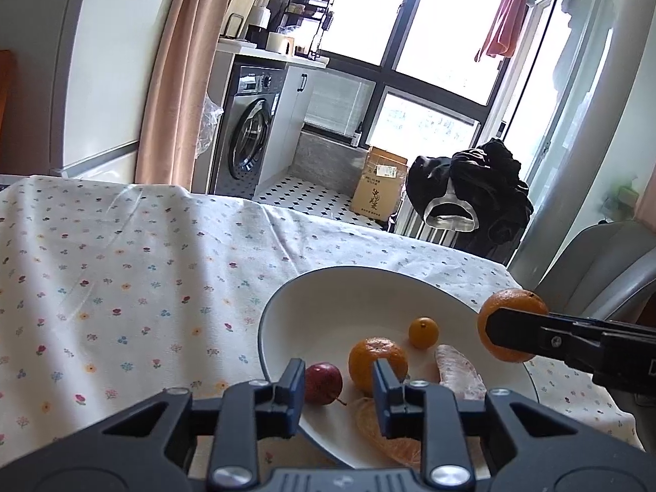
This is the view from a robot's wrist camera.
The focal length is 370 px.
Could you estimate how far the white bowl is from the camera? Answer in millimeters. 262 mm.
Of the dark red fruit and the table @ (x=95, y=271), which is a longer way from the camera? The table.
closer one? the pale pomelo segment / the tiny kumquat The pale pomelo segment.
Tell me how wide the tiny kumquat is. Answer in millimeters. 26 mm.
